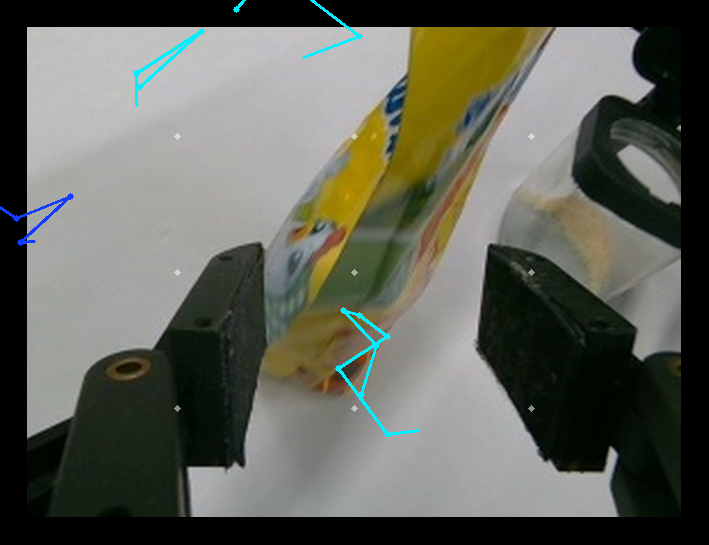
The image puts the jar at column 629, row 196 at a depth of 23.2 centimetres.
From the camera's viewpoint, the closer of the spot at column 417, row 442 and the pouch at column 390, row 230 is the pouch at column 390, row 230.
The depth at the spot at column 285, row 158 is 28.1 centimetres.
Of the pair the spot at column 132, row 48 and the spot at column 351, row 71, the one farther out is the spot at column 351, row 71.
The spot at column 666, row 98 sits 27.3 centimetres from the camera.
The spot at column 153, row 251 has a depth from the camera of 22.5 centimetres.
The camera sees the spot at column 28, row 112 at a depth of 24.0 centimetres.
